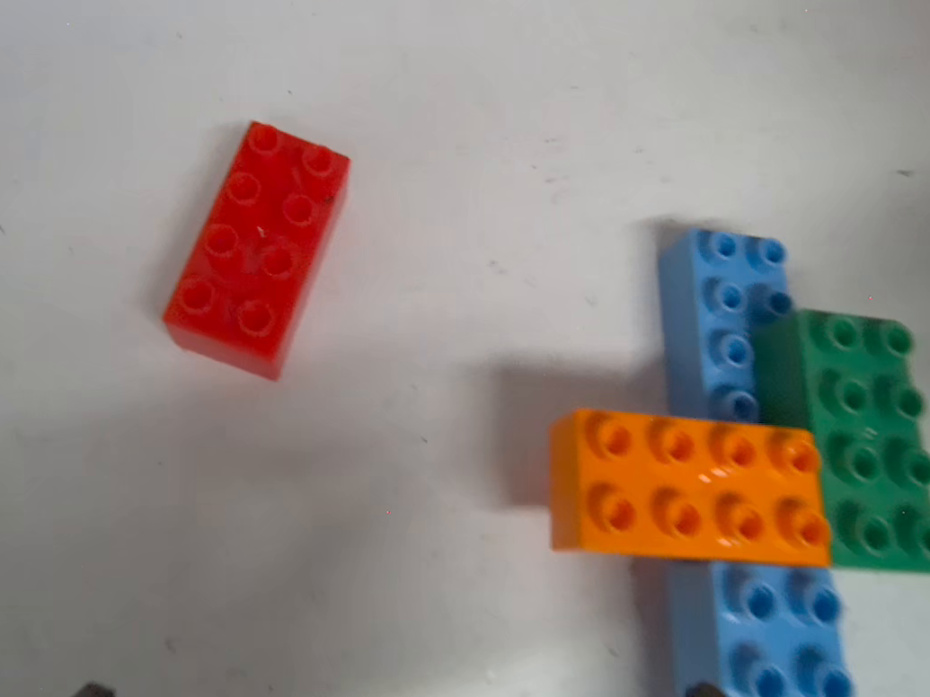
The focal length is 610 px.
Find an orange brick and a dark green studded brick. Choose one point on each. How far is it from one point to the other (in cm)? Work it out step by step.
Orange brick: at (664, 485), depth ~ 14.6 cm
Dark green studded brick: at (832, 362), depth ~ 16.4 cm
Difference across the image ~ 6.0 cm
Depth difference = 16.4 - 14.6 = 1.8 cm
Distance = sqrt(difference across the image**2 + depth difference**2) = sqrt(6.0**2 + 1.8**2) = 6.3 cm
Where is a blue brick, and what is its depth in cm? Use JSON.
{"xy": [724, 279], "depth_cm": 18.3}
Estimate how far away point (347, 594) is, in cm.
16.4
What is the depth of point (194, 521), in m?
0.16
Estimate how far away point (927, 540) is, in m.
0.15
